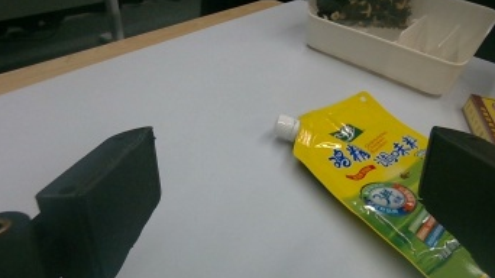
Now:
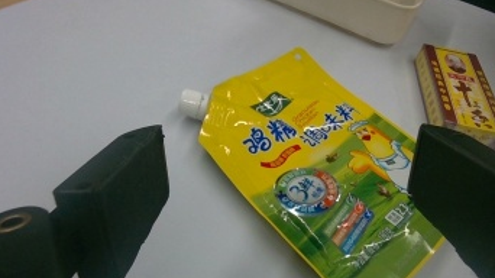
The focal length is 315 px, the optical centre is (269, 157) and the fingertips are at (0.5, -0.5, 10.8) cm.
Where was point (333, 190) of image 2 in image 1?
[411, 198]
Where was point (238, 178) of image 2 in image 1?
[330, 185]
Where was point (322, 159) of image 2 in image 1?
[396, 176]
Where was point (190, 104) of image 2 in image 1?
[285, 126]
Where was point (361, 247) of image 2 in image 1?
[443, 242]
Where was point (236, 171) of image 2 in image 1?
[327, 179]
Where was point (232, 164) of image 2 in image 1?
[323, 174]
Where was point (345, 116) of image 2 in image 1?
[411, 145]
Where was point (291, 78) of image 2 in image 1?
[360, 115]
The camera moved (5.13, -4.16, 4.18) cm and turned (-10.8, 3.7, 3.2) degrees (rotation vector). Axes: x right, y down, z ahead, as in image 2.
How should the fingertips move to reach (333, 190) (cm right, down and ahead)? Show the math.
In image 1: (411, 198)
Lens distortion: small
With the camera's turn undone = (411, 198) rotated by (10.8, -3.7, -3.2) degrees = (387, 131)
Shift in y = 131 - 190 = -59 px
Pixels from centre = 131 - 157 = -26 px
Depth = (focal length × move down - pixels from centre × move ahead) / shift = (315 × (-4.16) - (-26) × 4.18) / (-59) = (-1310.4 - (-108.68)) / (-59) = -1201.72 / (-59) = 20.4 cm
Right of the camera = (x - centre x) × depth / focal length = (333 - 269) × 20.4 / 315 = 4.1 cm
Down from the camera = (y - centre y) × depth / focal length = (190 - 157) × 20.4 / 315 = 2.1 cm
Offset = (right, down, depth) - fingertips = (4.1, 2.1, 20.4) - (0.5, -0.5, 10.8) = (3.6, 2.6, 9.6) cm
Between the fingers? no
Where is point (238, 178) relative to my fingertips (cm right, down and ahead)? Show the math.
In image 1: (330, 185)
Lens distortion: small
With the camera's turn undone = (330, 185) rotated by (10.8, -3.7, -3.2) degrees = (309, 123)
Shift in x = 309 - 238 = 71 px
Pixels from centre = 309 - 269 = 40 px
Depth = (focal length × move right - pixels from centre × move ahead) / shift = (315 × 5.13 - 40 × 4.18) / 71 = (1615.95 - 167.2) / 71 = 1448.75 / 71 = 20.4 cm
Right of the camera = (x - centre x) × depth / focal length = (238 - 269) × 20.4 / 315 = -2.0 cm
Down from the camera = (y - centre y) × depth / focal length = (178 - 157) × 20.4 / 315 = 1.4 cm
Offset = (right, down, depth) - fingertips = (-2.0, 1.4, 20.4) - (0.5, -0.5, 10.8) = (-2.5, 1.9, 9.6) cm
Between the fingers? no
